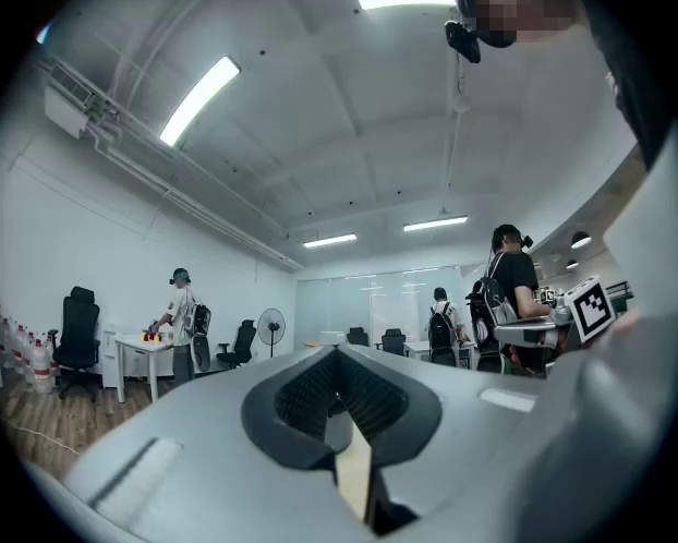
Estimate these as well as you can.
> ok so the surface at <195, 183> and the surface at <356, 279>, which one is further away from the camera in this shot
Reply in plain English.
Given the surface at <195, 183> and the surface at <356, 279>, the farther one from the lens is the surface at <356, 279>.
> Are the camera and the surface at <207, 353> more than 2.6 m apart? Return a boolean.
False
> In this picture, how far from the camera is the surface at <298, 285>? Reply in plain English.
The distance from the camera to the surface at <298, 285> is 5.16 m.
